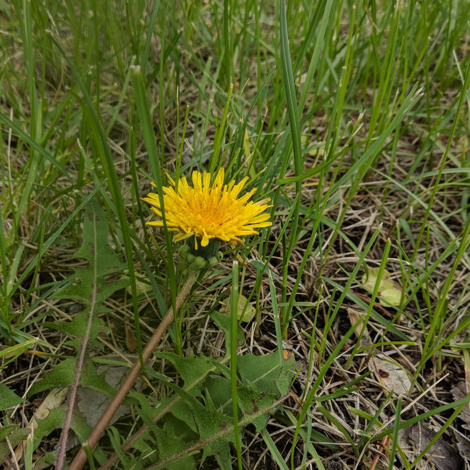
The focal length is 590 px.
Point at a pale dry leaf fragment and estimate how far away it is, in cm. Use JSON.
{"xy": [101, 399], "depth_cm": 20.7}
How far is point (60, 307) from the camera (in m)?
0.226
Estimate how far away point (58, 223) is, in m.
0.242
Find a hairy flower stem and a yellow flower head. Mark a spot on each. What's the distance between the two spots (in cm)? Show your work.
Hairy flower stem: pixel (115, 401), depth: about 18.4 cm
Yellow flower head: pixel (210, 209), depth: about 18.4 cm
Difference across the image: about 6.7 cm
Depth difference = 18.4 - 18.4 = 0.0 cm
Total distance = sqrt(difference across the image^2 + depth difference^2) = sqrt(6.7^2 + 0.0^2) = 6.7 cm
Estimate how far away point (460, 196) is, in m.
0.267
